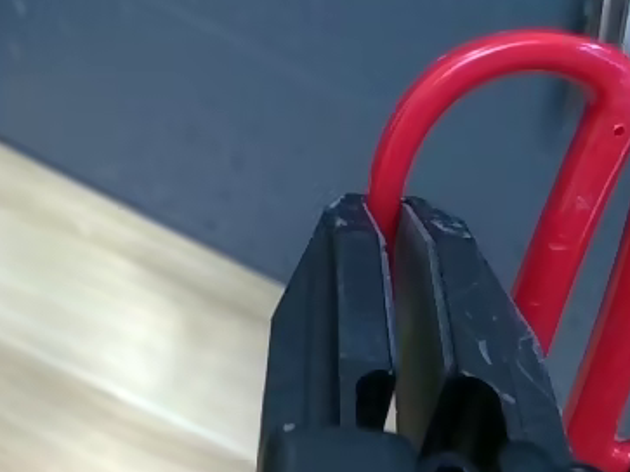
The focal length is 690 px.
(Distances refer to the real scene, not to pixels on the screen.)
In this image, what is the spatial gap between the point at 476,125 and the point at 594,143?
19.3 centimetres

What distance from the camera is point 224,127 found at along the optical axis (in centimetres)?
32.6

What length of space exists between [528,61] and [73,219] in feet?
1.019

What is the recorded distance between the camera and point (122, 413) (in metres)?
0.310

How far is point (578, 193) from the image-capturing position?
0.106 meters

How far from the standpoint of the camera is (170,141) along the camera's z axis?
33.9 cm

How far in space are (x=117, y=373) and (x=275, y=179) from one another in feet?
0.383

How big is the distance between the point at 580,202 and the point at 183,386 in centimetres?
25.6

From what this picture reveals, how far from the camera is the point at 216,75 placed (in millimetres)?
308

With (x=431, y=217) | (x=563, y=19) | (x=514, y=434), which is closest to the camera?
(x=514, y=434)

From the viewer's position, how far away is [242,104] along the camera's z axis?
1.031 feet

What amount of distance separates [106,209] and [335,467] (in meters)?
0.338

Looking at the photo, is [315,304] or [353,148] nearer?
[315,304]

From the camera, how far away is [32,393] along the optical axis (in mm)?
302

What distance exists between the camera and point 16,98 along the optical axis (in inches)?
13.59

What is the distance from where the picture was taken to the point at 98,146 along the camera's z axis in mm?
353

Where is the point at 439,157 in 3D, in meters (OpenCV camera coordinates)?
(0.056, -0.036, 0.306)

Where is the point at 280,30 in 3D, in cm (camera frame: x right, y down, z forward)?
(-1.5, -8.7, 28.5)

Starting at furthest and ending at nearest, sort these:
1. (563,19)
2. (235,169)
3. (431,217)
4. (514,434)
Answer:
(235,169), (563,19), (431,217), (514,434)

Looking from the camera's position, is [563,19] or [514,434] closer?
[514,434]

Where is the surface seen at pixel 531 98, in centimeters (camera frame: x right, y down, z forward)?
(8.9, -5.7, 27.6)

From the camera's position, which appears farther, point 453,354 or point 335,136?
point 335,136

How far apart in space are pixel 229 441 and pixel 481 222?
154 millimetres
